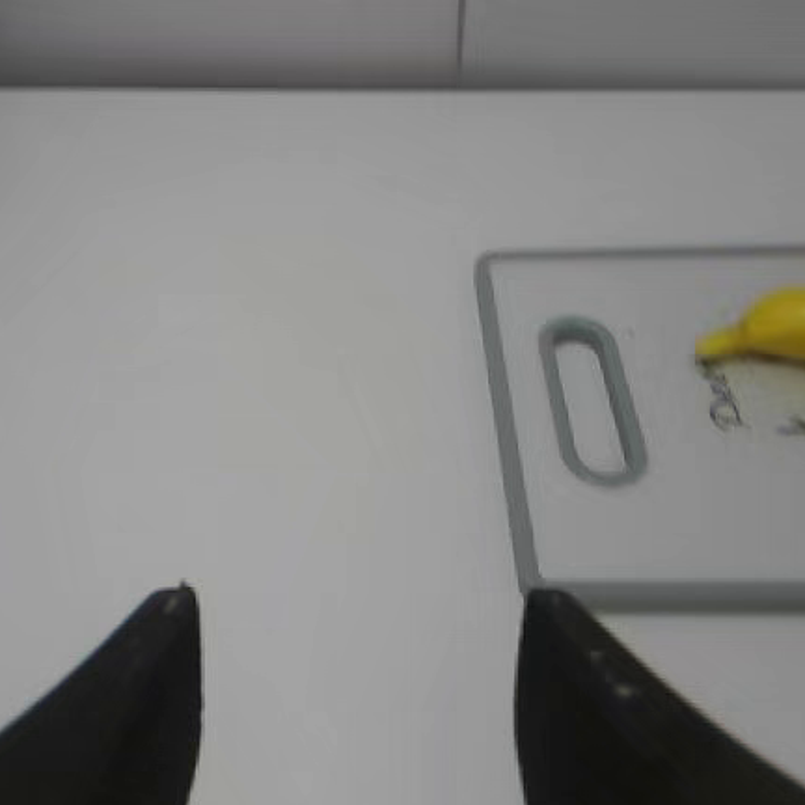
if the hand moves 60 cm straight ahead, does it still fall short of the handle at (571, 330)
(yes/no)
no

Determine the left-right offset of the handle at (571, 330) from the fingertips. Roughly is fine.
About 12 cm right.

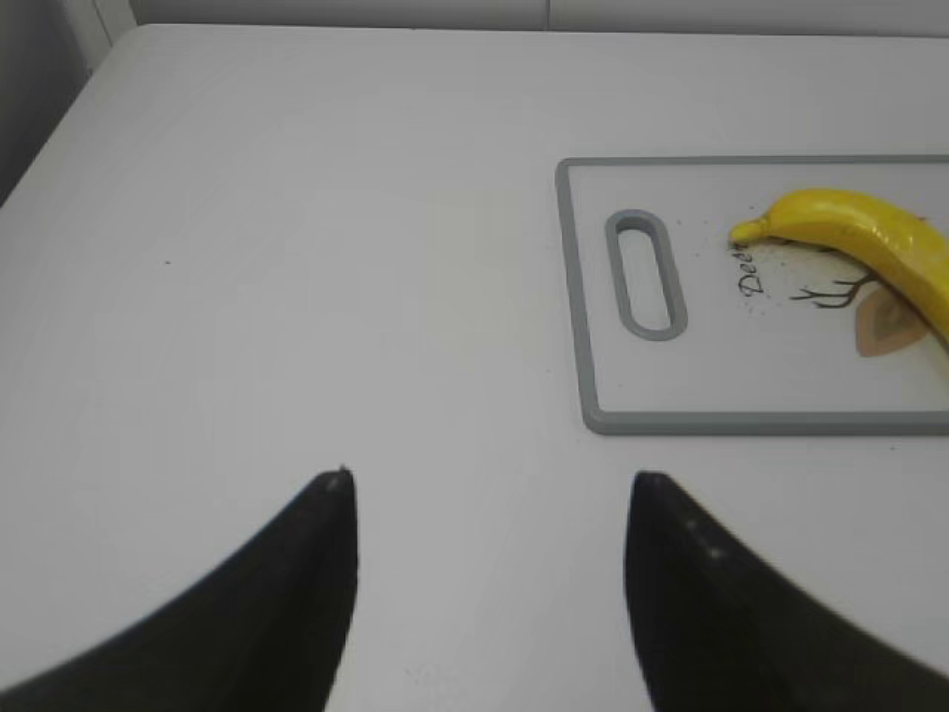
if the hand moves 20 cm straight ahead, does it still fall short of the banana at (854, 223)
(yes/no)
yes

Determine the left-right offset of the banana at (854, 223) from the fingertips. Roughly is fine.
About 22 cm right.

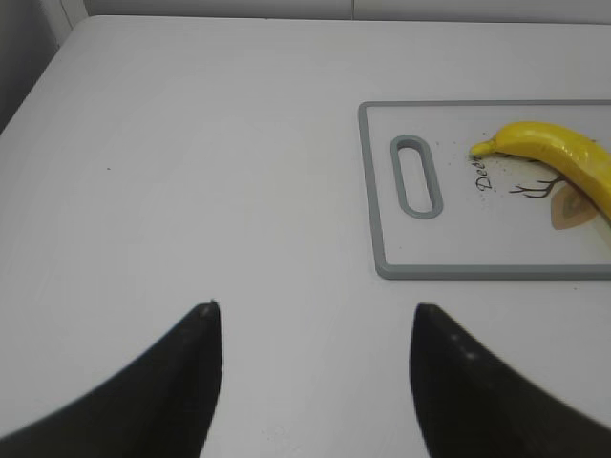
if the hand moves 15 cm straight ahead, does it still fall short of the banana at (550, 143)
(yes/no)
yes

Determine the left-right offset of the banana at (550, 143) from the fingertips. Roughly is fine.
About 22 cm right.

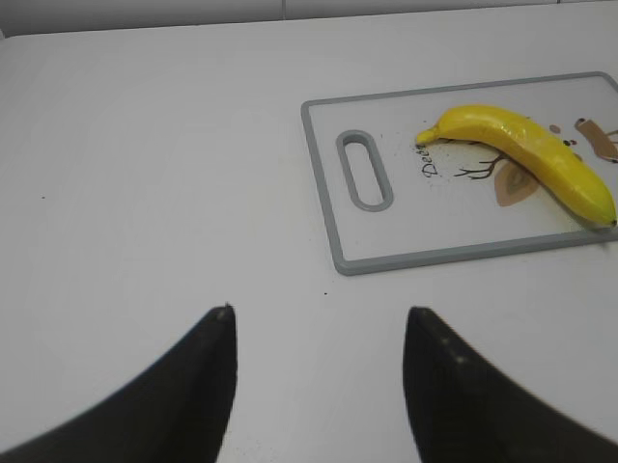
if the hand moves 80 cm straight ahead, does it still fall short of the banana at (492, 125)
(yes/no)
no

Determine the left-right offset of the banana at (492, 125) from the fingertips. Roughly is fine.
About 17 cm right.

